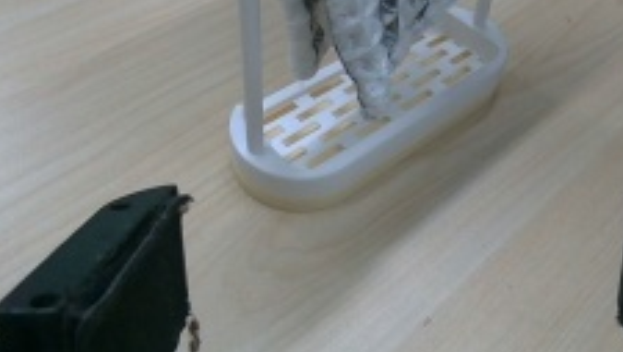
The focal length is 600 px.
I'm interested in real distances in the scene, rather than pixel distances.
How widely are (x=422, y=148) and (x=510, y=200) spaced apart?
0.052m

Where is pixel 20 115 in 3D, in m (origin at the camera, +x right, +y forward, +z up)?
(-0.147, 0.316, 0.031)

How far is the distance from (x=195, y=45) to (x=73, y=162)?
0.102 m

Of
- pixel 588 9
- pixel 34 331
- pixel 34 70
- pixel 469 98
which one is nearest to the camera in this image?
pixel 34 331

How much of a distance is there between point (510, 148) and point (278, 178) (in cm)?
12.7

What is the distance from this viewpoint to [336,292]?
0.829 feet

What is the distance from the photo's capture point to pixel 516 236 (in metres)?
0.271

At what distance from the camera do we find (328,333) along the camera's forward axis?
0.240 metres

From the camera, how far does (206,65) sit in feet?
1.129

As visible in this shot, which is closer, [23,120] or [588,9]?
[23,120]

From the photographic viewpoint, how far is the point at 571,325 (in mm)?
243

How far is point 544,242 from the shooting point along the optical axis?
27.0 centimetres

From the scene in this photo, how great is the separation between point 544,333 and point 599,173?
0.331ft

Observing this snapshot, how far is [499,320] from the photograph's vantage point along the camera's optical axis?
0.245 m

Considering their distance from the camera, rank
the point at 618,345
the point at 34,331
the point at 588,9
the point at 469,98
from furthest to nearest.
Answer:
the point at 588,9
the point at 469,98
the point at 618,345
the point at 34,331

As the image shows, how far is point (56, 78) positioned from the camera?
33.4 centimetres

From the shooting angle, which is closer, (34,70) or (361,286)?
(361,286)

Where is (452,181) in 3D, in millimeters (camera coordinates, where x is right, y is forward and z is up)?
(70, 292, -3)

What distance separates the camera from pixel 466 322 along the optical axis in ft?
0.799

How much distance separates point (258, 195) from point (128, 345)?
19.9 centimetres

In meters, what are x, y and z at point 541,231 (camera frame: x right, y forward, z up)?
(0.108, 0.274, -0.026)

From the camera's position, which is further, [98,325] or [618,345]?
[618,345]

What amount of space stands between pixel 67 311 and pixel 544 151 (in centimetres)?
28.3
